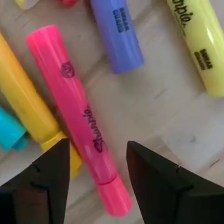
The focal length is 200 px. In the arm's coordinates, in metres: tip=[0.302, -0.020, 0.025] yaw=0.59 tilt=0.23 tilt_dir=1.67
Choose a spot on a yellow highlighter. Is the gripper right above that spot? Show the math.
Yellow highlighter: pixel (6, 81)
Where the gripper would land: (99, 146)
Error right in the image ≈ -0.048 m
Error up in the image ≈ 0.037 m
Image right, in the arm's axes = (cos(yaw), sin(yaw)) = (cos(0.59), sin(0.59)) = (0.831, 0.556)
Image up, in the arm's axes = (-sin(yaw), cos(yaw)) = (-0.556, 0.831)
Move = error right × image right + error up × image up = -0.048 × (0.831, 0.556) + 0.037 × (-0.556, 0.831) = (-0.060, 0.004) m
New position = tip + move = (0.302, -0.020) + (-0.060, 0.004) = (0.242, -0.016) m
Length of the move = √((-0.060)² + 0.004²) = 0.060 m
Lined up (within 0.02 m)? 0.060 ≥ 0.02, so no
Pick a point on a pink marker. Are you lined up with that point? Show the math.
Pink marker: pixel (80, 115)
Where the gripper would land: (99, 146)
Error right in the image ≈ -0.011 m
Error up in the image ≈ 0.018 m
Image right, in the arm's axes = (cos(yaw), sin(yaw)) = (cos(0.59), sin(0.59)) = (0.831, 0.556)
Image up, in the arm's axes = (-sin(yaw), cos(yaw)) = (-0.556, 0.831)
Move = error right × image right + error up × image up = -0.011 × (0.831, 0.556) + 0.018 × (-0.556, 0.831) = (-0.019, 0.009) m
New position = tip + move = (0.302, -0.020) + (-0.019, 0.009) = (0.283, -0.011) m
Length of the move = √((-0.019)² + 0.009²) = 0.021 m
Lined up (within 0.02 m)? 0.021 ≥ 0.02, so no
